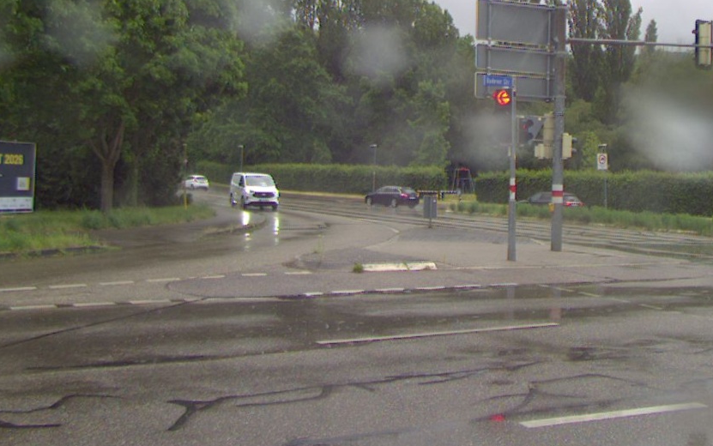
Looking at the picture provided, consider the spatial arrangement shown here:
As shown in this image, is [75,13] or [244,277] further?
[75,13]

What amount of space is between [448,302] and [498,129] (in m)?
7.28

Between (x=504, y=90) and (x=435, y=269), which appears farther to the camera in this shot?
(x=504, y=90)

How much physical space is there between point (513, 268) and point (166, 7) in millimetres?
18600

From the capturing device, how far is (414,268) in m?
14.7

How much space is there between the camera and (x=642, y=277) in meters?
14.4

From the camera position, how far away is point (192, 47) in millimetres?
28885

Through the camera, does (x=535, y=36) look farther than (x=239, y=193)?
No

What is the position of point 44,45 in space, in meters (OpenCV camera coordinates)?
(-8.41, -4.62, 23.14)

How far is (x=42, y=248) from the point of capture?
60.5ft

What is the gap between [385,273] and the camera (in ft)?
45.7

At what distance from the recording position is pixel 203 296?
37.5ft

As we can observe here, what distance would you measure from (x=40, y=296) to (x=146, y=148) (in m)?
37.6

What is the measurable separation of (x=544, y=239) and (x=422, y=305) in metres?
12.7

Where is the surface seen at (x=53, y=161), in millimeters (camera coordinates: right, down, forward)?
(-14740, -2917, 42065)

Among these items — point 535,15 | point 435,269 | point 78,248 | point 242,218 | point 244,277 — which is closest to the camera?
point 244,277

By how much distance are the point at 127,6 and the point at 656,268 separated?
1988 centimetres

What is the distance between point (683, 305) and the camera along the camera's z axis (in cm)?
1061

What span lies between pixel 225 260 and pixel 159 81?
1496 cm

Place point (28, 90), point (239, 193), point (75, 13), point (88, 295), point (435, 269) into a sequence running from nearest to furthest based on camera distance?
point (88, 295), point (435, 269), point (75, 13), point (28, 90), point (239, 193)

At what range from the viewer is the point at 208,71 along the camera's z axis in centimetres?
3072

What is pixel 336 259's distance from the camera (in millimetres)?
15068

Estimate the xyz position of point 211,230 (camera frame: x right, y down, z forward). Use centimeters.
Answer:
(-429, 19, 2555)
